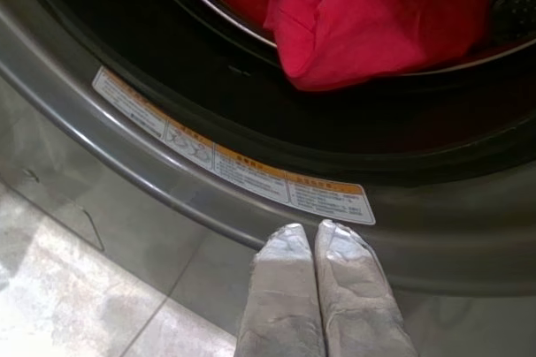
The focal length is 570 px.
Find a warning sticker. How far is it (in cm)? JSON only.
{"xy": [327, 198], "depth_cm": 41.4}
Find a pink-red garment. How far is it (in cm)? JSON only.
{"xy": [371, 8], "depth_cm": 35.3}
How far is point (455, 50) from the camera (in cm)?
38.2
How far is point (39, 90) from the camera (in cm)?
45.7
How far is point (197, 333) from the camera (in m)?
0.730
